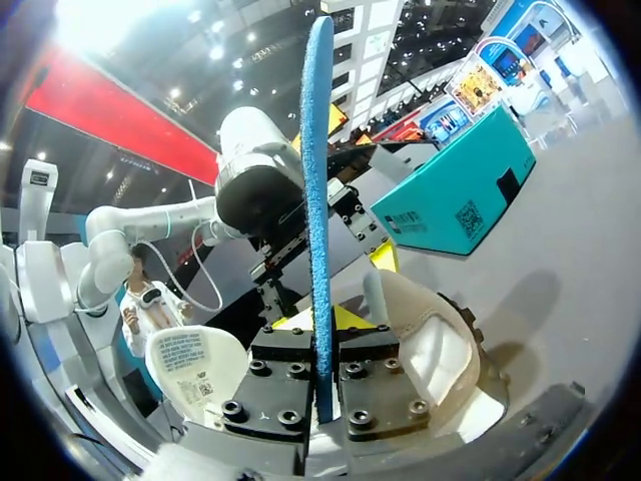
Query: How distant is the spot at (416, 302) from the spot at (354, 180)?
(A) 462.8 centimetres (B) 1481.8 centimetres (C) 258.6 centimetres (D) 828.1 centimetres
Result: C
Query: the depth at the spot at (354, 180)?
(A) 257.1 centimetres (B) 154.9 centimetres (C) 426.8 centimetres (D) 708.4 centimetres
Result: A
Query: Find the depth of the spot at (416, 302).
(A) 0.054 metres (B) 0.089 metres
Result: B
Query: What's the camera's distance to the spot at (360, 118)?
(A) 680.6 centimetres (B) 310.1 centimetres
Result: A
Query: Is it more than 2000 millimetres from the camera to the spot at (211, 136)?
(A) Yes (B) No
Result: A
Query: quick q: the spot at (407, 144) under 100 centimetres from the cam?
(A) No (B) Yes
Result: A
